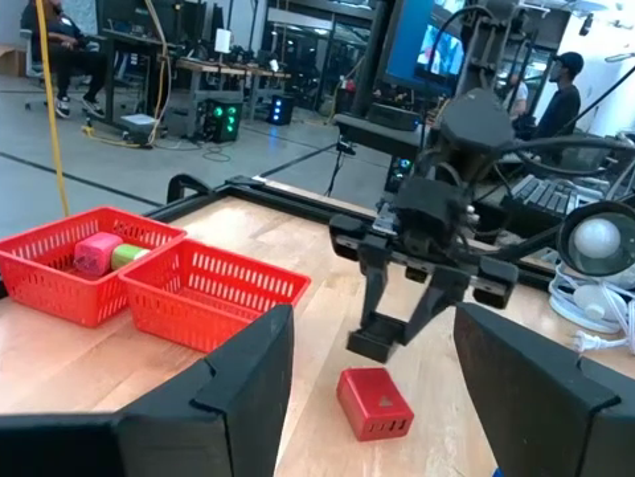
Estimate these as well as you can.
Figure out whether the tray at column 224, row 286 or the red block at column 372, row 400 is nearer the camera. the red block
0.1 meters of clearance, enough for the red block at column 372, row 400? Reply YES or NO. YES
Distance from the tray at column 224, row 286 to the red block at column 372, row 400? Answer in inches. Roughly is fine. 8 inches
